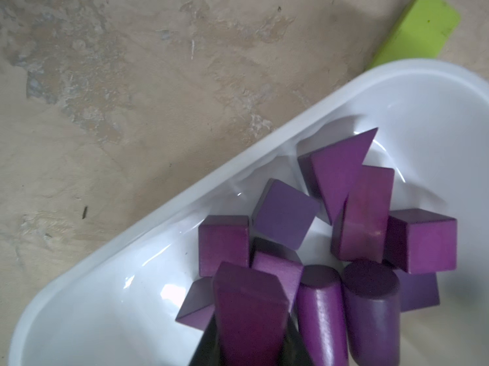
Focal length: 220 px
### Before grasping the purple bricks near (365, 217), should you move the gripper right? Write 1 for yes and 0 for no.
1

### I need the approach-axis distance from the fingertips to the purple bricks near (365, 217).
5.4 centimeters

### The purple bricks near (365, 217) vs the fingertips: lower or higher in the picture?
higher

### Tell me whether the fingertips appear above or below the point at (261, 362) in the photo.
above

